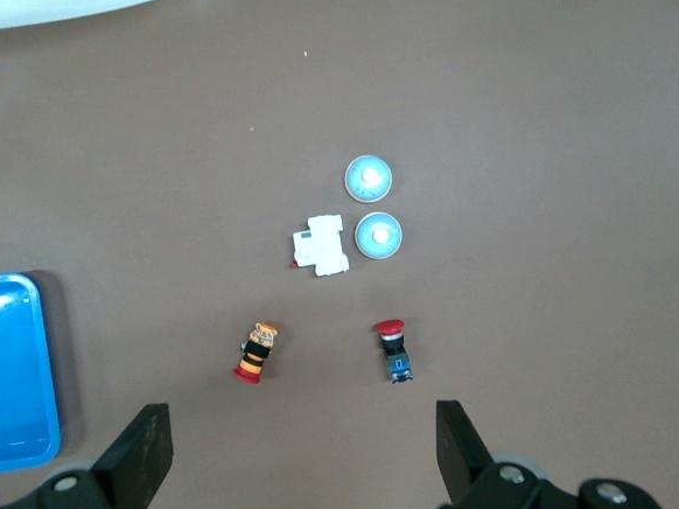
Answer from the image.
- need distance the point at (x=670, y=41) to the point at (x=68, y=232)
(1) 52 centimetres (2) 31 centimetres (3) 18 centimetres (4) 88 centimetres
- 4
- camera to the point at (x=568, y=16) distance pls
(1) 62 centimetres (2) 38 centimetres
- 1
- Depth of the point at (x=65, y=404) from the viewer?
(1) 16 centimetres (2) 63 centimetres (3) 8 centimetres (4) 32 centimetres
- 2
